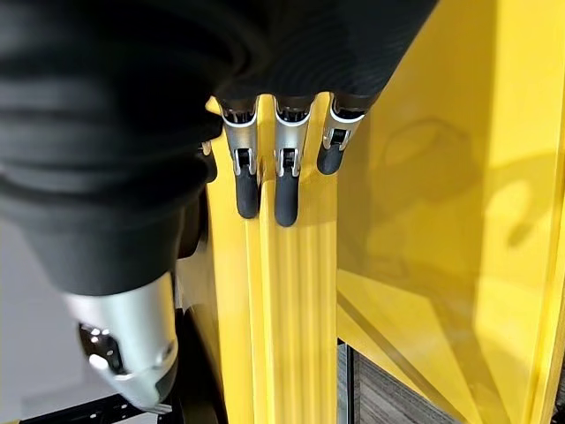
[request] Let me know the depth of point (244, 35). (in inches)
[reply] Approx. 2.1 in
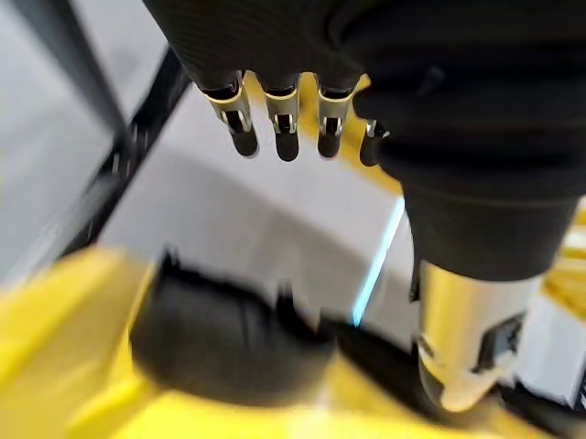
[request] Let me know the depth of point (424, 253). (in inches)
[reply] Approx. 2.9 in
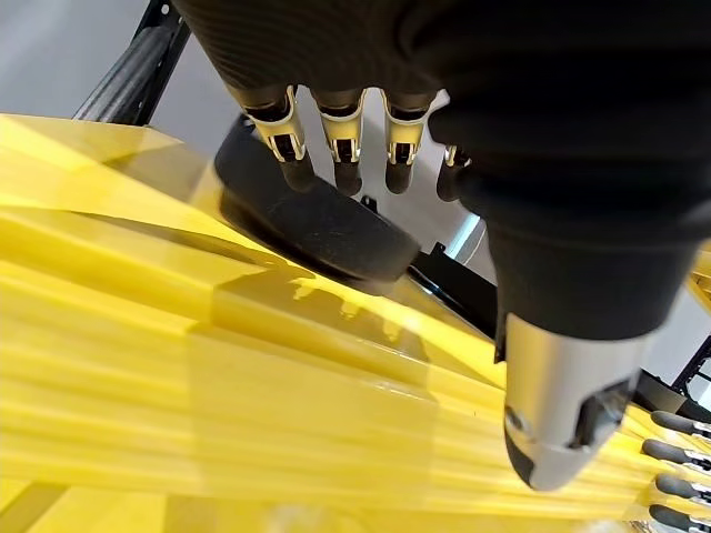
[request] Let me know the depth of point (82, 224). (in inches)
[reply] Approx. 3.7 in
